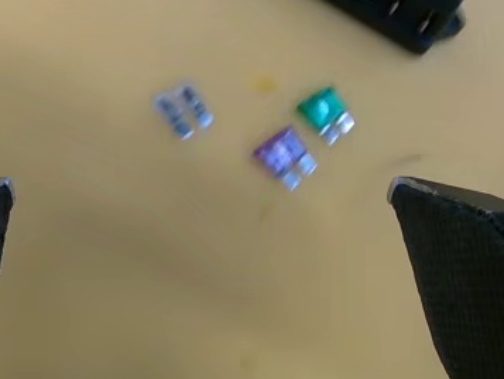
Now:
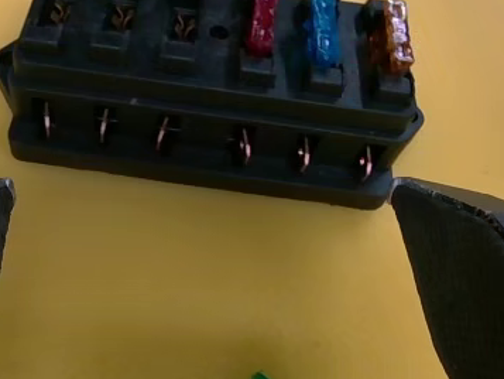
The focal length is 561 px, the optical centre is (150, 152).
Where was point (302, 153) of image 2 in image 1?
[394, 3]
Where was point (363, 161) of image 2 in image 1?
[424, 21]
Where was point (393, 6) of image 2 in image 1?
out of view
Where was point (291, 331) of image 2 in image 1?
[351, 82]
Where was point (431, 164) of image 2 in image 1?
[459, 52]
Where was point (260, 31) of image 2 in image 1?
out of view
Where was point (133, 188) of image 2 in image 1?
out of view
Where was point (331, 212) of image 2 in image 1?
[393, 48]
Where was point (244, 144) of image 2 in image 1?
out of view
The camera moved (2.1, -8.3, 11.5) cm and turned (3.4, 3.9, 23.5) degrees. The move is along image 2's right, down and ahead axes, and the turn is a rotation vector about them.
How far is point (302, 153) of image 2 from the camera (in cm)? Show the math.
Match in image 1: (394, 3)
Lens distortion: small
With the camera's turn undone = (394, 3) rotated by (-3.4, -3.9, -23.5) degrees = (278, -33)
Parallax in y = -33 - 153 = -186 px
Pixels from centre = -33 - 152 = -185 px
Depth = (focal length × move down - pixels from centre × move ahead) / parallax = (561 × (-8.3) - (-185) × 11.5) / (-186) = (-4656.3 - (-2127.5)) / (-186) = -2528.8 / (-186) = 13.6 cm
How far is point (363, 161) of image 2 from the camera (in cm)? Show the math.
Match in image 1: (424, 21)
Lens distortion: small
With the camera's turn undone = (424, 21) rotated by (-3.4, -3.9, -23.5) degrees = (311, -28)
Parallax in y = -28 - 161 = -189 px
Pixels from centre = -28 - 152 = -180 px
Depth = (focal length × move down - pixels from centre × move ahead) / parallax = (561 × (-8.3) - (-180) × 11.5) / (-189) = (-4656.3 - (-2070)) / (-189) = -2586.3 / (-189) = 13.7 cm
